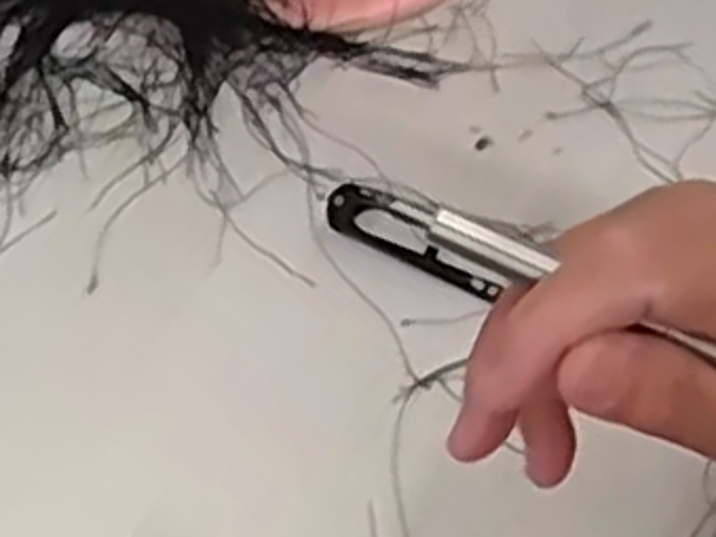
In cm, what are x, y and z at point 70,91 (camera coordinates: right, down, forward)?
(-10.7, -6.6, 48.6)

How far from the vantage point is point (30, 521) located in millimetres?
430

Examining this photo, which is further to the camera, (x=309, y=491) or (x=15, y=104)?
(x=15, y=104)

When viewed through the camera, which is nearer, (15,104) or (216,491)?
(216,491)

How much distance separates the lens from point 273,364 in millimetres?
445

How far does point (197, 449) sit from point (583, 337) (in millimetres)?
193

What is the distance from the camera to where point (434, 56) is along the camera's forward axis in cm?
48.1

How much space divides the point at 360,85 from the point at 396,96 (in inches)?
0.55

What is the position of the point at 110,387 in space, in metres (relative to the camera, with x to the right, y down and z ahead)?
(-0.083, 0.040, 0.447)

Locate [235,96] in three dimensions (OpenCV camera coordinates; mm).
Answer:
(-45, -63, 473)

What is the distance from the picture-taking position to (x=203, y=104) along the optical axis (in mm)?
476

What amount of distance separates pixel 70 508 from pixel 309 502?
7.7 centimetres

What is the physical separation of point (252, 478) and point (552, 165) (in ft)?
0.484

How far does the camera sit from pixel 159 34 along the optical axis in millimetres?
482

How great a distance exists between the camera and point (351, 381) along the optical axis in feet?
1.438

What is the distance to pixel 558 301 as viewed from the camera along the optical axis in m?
0.278

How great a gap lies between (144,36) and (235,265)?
0.095 meters

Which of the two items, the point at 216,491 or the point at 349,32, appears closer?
the point at 216,491

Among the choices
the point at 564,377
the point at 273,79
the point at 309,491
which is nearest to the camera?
the point at 564,377

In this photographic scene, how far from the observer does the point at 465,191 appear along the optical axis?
450 mm

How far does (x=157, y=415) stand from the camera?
1.450 feet

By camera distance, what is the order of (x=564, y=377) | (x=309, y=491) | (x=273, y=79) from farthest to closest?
(x=273, y=79) > (x=309, y=491) > (x=564, y=377)

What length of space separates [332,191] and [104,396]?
10.4 cm
